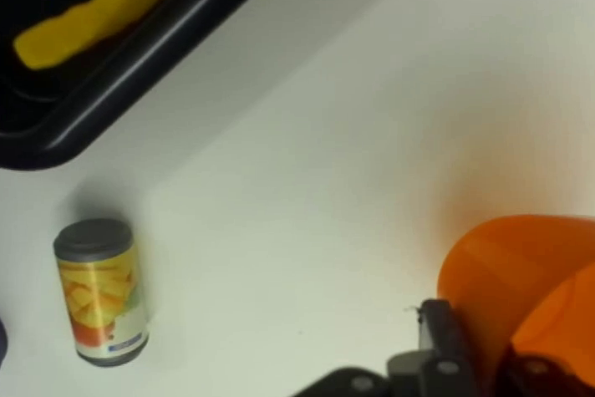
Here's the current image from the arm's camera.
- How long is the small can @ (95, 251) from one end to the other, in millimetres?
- 56 mm.
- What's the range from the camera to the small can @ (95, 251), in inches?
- 8.5 in.
